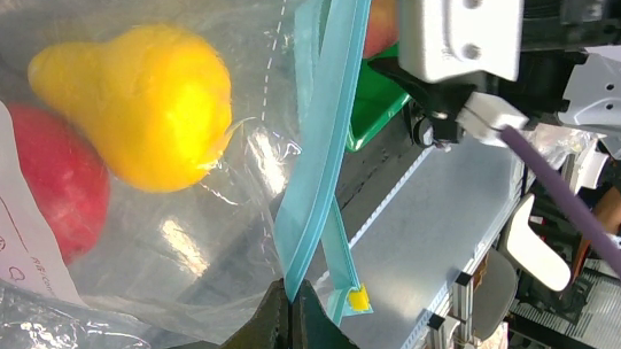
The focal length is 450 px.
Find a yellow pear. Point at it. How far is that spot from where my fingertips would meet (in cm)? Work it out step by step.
Where the fingertips would meet: at (290, 289), depth: about 14.9 cm
Yellow pear: at (147, 93), depth: about 17.8 cm
Forward = object depth - fingertip depth = 17.8 - 14.9 = 2.9 cm
Right of the fingertips: about -5.7 cm
Down from the fingertips: about -7.4 cm
Straight-line distance = sqrt(forward^2 + right^2 + down^2) = sqrt(2.9^2 + (-5.7)^2 + (-7.4)^2) = 9.8 cm
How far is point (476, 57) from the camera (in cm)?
18.9
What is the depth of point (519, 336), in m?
4.06
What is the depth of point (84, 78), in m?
0.19
